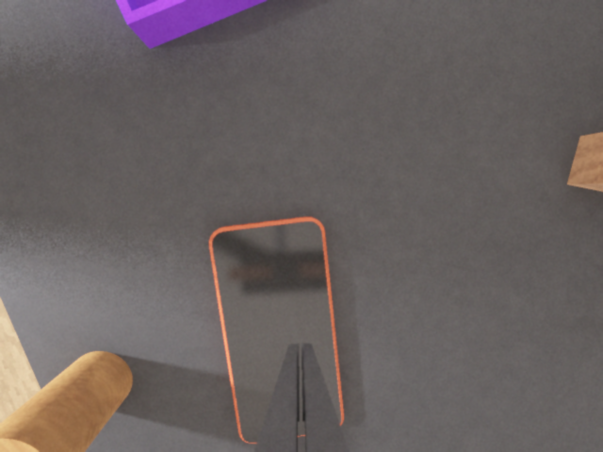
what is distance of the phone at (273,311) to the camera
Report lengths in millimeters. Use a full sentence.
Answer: The range from the camera to the phone at (273,311) is 181 millimetres.
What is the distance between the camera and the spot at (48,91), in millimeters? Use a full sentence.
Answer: The depth of the spot at (48,91) is 164 millimetres.
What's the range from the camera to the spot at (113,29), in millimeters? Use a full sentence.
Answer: From the lens, the spot at (113,29) is about 163 millimetres away.
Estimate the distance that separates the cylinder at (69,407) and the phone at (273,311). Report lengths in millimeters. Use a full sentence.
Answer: The direct distance between the cylinder at (69,407) and the phone at (273,311) works out to 111 millimetres.
